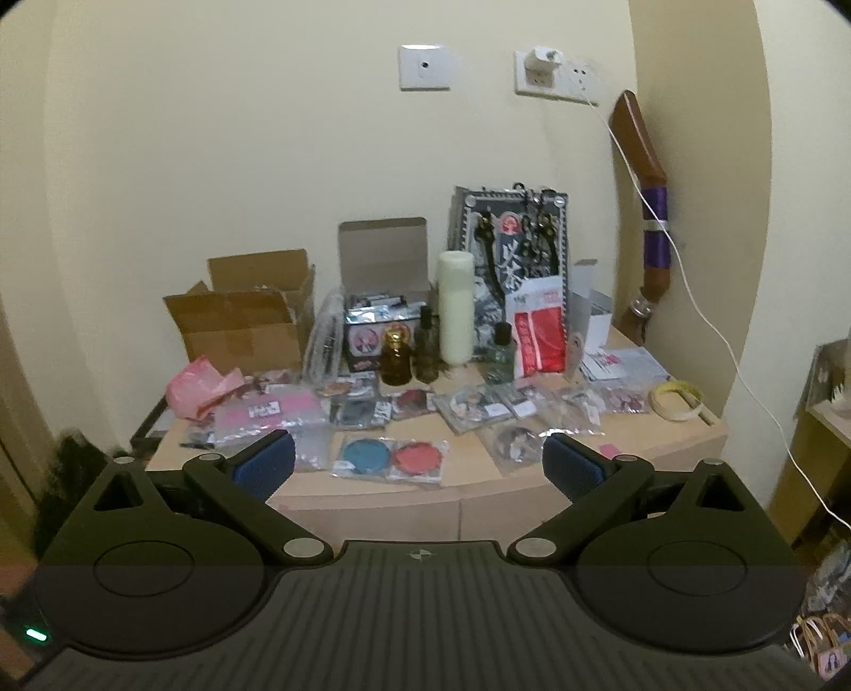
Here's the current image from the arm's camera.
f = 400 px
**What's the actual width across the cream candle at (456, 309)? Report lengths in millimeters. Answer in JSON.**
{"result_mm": 52}

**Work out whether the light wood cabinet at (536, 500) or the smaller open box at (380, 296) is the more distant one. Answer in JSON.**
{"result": "smaller open box"}

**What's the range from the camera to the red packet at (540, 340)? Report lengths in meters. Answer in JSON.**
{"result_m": 0.590}

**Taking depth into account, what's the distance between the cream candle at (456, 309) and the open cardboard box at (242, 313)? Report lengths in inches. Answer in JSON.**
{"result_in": 12.0}

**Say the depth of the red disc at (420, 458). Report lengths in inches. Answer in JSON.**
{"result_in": 17.5}

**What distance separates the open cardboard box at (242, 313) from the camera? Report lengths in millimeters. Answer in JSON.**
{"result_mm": 533}

